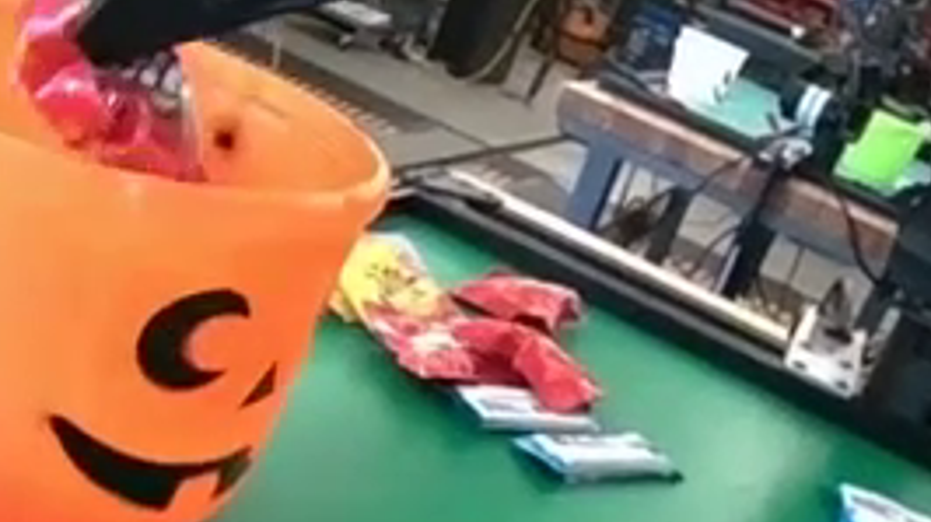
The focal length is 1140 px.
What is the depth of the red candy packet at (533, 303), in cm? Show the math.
True size ≈ 7.6 cm
Edge pixels: (462, 284), (580, 316)
Size in the image = √((580 - 462)² + (316 - 284)²) = 122 px
Depth = focal length · true size / size in the image = 1140 · 7.6 / 122 = 71.0 cm
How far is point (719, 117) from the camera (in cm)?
206.8
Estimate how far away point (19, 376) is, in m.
0.279
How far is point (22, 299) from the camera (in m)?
0.267
